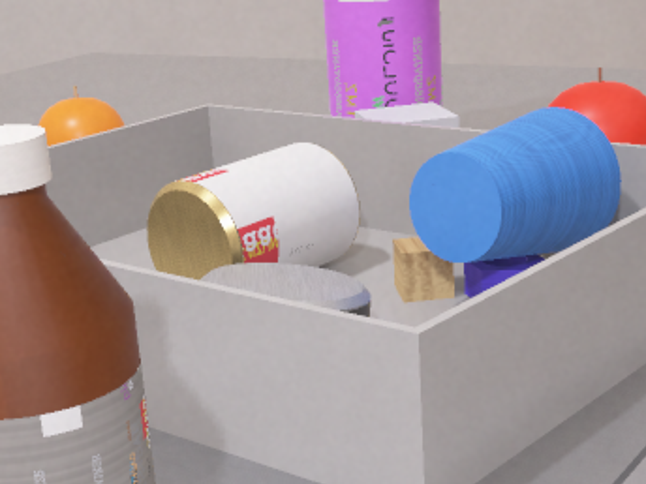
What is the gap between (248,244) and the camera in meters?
0.689

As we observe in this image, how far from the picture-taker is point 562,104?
0.885m

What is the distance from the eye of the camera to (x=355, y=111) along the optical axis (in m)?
0.944

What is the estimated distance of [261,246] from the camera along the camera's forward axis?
697mm

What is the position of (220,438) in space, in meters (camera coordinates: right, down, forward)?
(-0.044, 0.084, 0.548)

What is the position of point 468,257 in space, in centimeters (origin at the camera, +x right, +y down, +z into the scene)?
(7.3, 0.8, 64.9)

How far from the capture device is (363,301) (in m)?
0.614

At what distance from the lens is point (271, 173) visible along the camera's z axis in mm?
723

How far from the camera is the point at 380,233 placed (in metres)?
0.842

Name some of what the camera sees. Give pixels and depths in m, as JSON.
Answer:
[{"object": "bottle", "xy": [36, 451], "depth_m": 0.343}, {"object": "can", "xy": [256, 212], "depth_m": 0.697}, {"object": "block", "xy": [421, 272], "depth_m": 0.706}]

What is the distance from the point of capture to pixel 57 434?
13.53 inches
